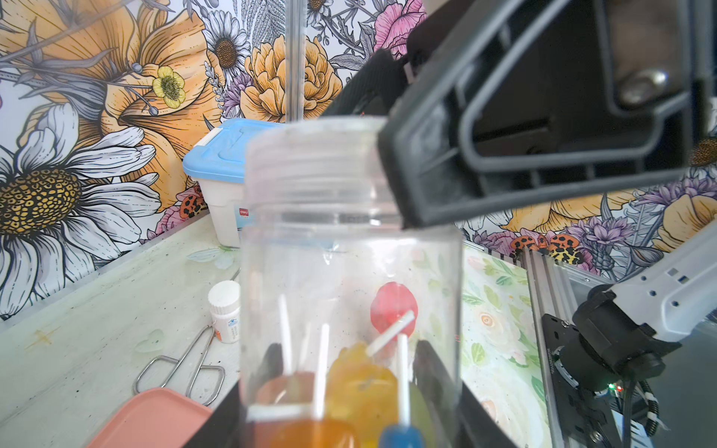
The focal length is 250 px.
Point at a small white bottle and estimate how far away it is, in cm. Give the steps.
Position in the image: (225, 293)
Endpoints: (224, 280), (224, 342)
Span in the image = 342 − 280 = 62 px
Real span ≈ 9.1 cm
Distance = focal length × real span / span in the image = 250 × 9.1 / 62 = 36.7 cm
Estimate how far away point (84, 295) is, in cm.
40.4
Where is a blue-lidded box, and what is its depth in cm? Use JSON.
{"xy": [213, 164], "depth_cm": 40.7}
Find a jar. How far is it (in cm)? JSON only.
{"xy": [404, 271], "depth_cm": 5.8}
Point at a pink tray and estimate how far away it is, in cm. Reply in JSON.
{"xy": [160, 419], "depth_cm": 29.6}
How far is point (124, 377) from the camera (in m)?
0.326
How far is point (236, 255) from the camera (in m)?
0.510
